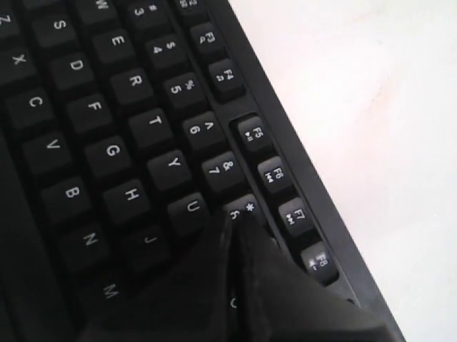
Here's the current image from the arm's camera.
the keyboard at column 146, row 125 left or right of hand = left
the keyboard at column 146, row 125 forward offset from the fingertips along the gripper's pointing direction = 35 mm
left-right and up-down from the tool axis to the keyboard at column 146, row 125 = 33 mm to the left; 37 mm up
